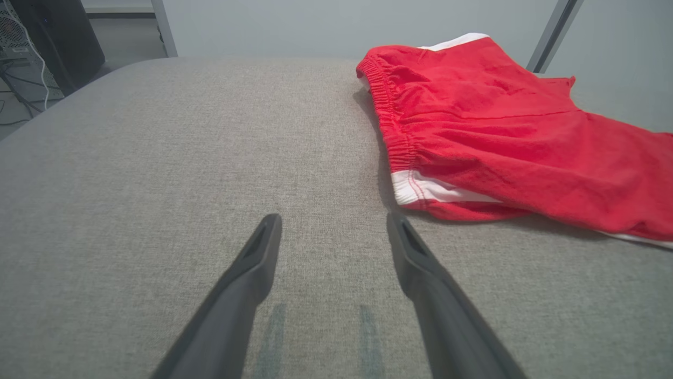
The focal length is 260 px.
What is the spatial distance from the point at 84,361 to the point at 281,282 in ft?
0.33

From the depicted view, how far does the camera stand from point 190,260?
15.3 cm

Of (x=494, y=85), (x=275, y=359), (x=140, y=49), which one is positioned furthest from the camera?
(x=140, y=49)

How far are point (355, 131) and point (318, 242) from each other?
0.401 ft

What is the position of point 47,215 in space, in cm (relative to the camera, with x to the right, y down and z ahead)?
(-19.7, 1.7, 17.1)

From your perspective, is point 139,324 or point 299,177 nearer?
point 139,324

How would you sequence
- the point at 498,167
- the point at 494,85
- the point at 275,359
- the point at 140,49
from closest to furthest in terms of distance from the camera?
the point at 275,359 → the point at 498,167 → the point at 494,85 → the point at 140,49

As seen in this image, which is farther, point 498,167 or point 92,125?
point 92,125

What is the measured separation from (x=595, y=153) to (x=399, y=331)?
0.24 metres

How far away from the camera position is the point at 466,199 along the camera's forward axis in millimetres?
177

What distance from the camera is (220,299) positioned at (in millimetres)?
68

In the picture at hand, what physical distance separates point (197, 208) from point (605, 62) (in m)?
1.08

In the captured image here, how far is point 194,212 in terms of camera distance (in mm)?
175

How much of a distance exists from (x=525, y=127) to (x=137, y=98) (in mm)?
400

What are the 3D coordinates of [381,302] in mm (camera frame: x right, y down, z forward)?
(25, 63, 143)

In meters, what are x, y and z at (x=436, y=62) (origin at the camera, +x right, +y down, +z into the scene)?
(0.131, -0.165, 0.347)

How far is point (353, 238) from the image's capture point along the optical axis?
0.17 metres

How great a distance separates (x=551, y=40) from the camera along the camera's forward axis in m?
0.69

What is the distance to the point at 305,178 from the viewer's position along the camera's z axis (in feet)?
0.66

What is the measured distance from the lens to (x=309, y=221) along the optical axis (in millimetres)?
174

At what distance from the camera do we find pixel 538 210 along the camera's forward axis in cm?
16.5

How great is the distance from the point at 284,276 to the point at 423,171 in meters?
0.11
